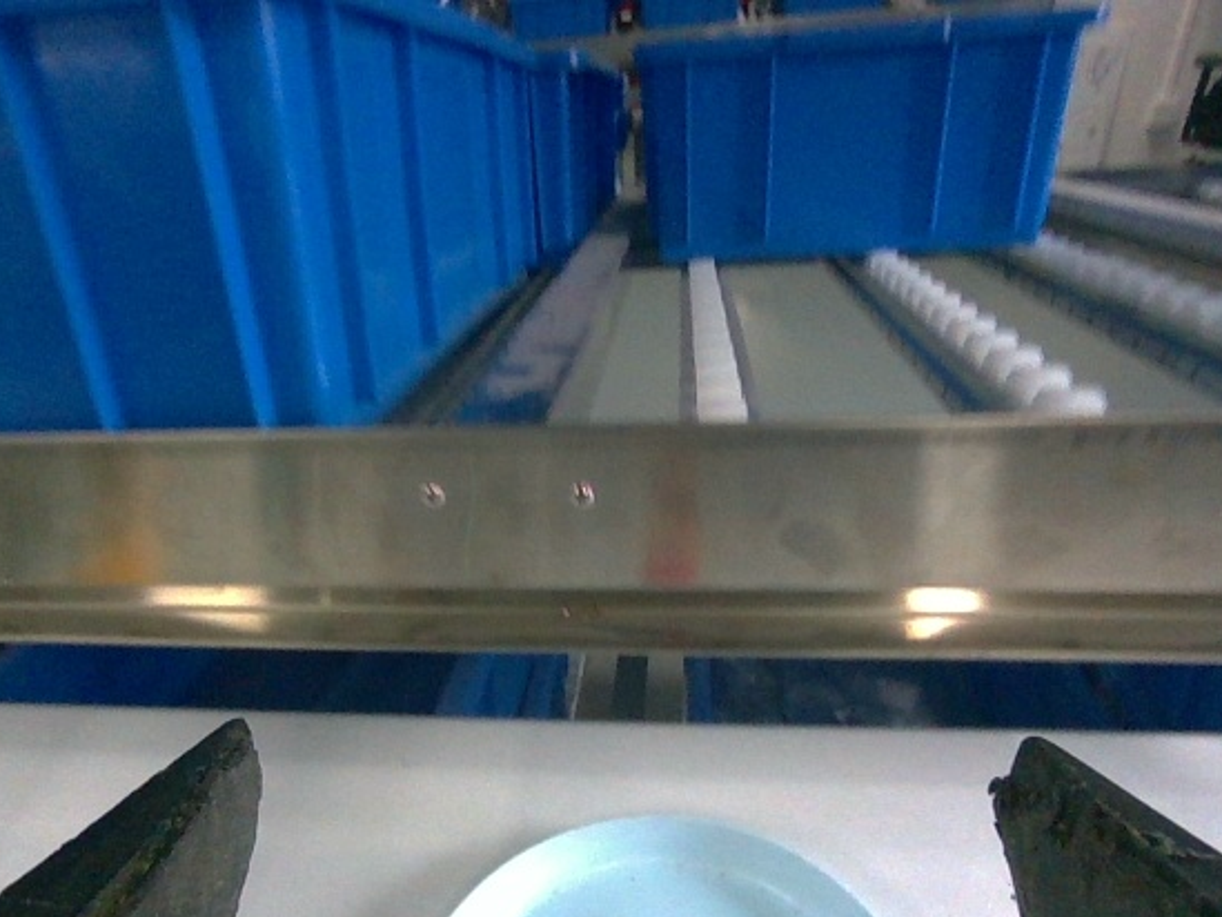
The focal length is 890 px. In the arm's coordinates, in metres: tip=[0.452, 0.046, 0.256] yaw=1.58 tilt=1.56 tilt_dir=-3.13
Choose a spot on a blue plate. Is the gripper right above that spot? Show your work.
Blue plate: at (713, 913)
Spot straight below the gripper: below the image
Offset right in the image ≈ 0.033 m
Offset up in the image ≈ 0.155 m
Image right, in the arm's axes = (cos(yaw), sin(yaw)) = (cos(1.58), sin(1.58)) = (-0.009, 1.000)
Image up, in the arm's axes = (-sin(yaw), cos(yaw)) = (-1.000, -0.009)
Move = offset right × image right + offset up × image up = 0.033 × (-0.009, 1.000) + 0.155 × (-1.000, -0.009) = (-0.155, 0.032) m
Target = tip + move = (0.452, 0.046) + (-0.155, 0.032) = (0.297, 0.078) m
Distance to move = √((-0.155)² + 0.032²) = 0.158 m
Lined up (within 0.02 m)? 0.158 ≥ 0.02, so no
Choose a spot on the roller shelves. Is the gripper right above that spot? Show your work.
Roller shelves: at (802, 508)
Spot straight below the gripper: below the image
Offset right in the image ≈ 0.075 m
Offset up in the image ≈ 0.222 m
Image right, in the arm's axes = (cos(yaw), sin(yaw)) = (cos(1.58), sin(1.58)) = (-0.009, 1.000)
Image up, in the arm's axes = (-sin(yaw), cos(yaw)) = (-1.000, -0.009)
Move = offset right × image right + offset up × image up = 0.075 × (-0.009, 1.000) + 0.222 × (-1.000, -0.009) = (-0.223, 0.073) m
Target = tip + move = (0.452, 0.046) + (-0.223, 0.073) = (0.229, 0.119) m
Distance to move = √((-0.223)² + 0.073²) = 0.235 m
Lined up (within 0.02 m)? 0.235 ≥ 0.02, so no
